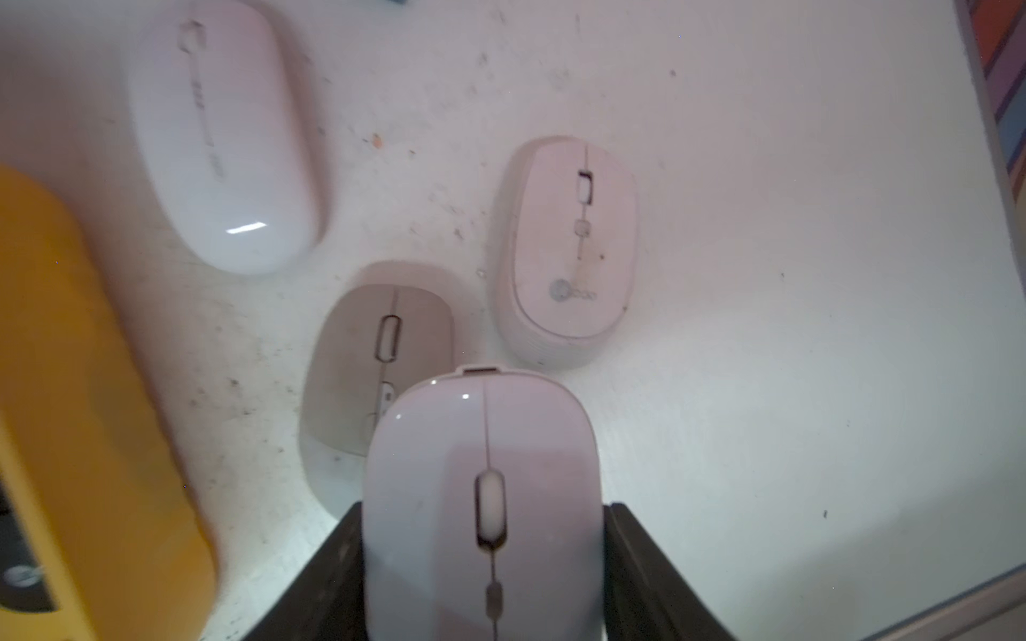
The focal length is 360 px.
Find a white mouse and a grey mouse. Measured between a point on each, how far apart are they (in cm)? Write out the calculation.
White mouse: at (444, 444), depth ≈ 8.0 cm
Grey mouse: at (377, 333), depth ≈ 14.9 cm
Gap across the image ≈ 4.4 cm
Depth gap = 14.9 - 8.0 = 6.9 cm
Straight-line distance = √(gap across the image² + depth gap²) = √(4.4² + 6.9²) = 8.2 cm
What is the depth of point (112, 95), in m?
0.17
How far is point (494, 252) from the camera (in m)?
0.18
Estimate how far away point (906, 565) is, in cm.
20.8
